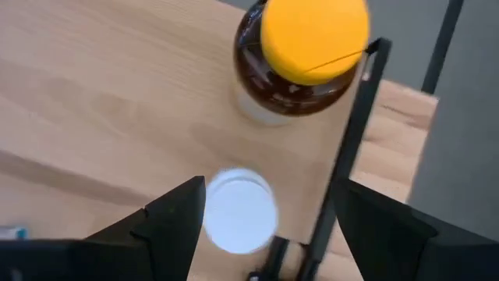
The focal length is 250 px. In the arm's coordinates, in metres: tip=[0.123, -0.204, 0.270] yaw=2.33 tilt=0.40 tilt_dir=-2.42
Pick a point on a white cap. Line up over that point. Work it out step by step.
White cap: at (239, 211)
Spot straight below the gripper: (256, 167)
Offset right in the image ≈ -0.015 m
Offset up in the image ≈ -0.022 m
Image right, in the arm's axes = (cos(yaw), sin(yaw)) = (cos(2.33), sin(2.33)) = (-0.688, 0.725)
Image up, in the arm's axes = (-sin(yaw), cos(yaw)) = (-0.725, -0.688)
Move = offset right · image right + offset up · image up = -0.015 · (-0.688, 0.725) + (-0.022) · (-0.725, -0.688) = (0.026, 0.004) m
Target = tip + move = (0.123, -0.204) + (0.026, 0.004) = (0.149, -0.200) m
Distance to move = √(0.026² + 0.004²) = 0.026 m
Lined up to begin with (within 0.02 m)? 0.026 ≥ 0.02, so no
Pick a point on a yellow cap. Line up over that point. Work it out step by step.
Yellow cap: at (314, 39)
Spot straight below the gripper: (256, 167)
Offset right in the image ≈ 0.015 m
Offset up in the image ≈ 0.058 m
Image right, in the arm's axes = (cos(yaw), sin(yaw)) = (cos(2.33), sin(2.33)) = (-0.688, 0.725)
Image up, in the arm's axes = (-sin(yaw), cos(yaw)) = (-0.725, -0.688)
Move = offset right · image right + offset up · image up = 0.015 · (-0.688, 0.725) + 0.058 · (-0.725, -0.688) = (-0.052, -0.029) m
Target = tip + move = (0.123, -0.204) + (-0.052, -0.029) = (0.071, -0.233) m
Distance to move = √((-0.052)² + (-0.029)²) = 0.060 m
Lined up to begin with (within 0.02 m)? 0.060 ≥ 0.02, so no
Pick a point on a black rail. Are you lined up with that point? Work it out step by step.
Black rail: at (347, 148)
Spot straight below the gripper: (256, 167)
Offset right in the image ≈ 0.075 m
Offset up in the image ≈ 0.018 m
Image right, in the arm's axes = (cos(yaw), sin(yaw)) = (cos(2.33), sin(2.33)) = (-0.688, 0.725)
Image up, in the arm's axes = (-sin(yaw), cos(yaw)) = (-0.725, -0.688)
Move = offset right · image right + offset up · image up = 0.075 · (-0.688, 0.725) + 0.018 · (-0.725, -0.688) = (-0.065, 0.042) m
Target = tip + move = (0.123, -0.204) + (-0.065, 0.042) = (0.058, -0.162) m
Distance to move = √((-0.065)² + 0.042²) = 0.077 m
Lined up (within 0.02 m)? 0.077 ≥ 0.02, so no
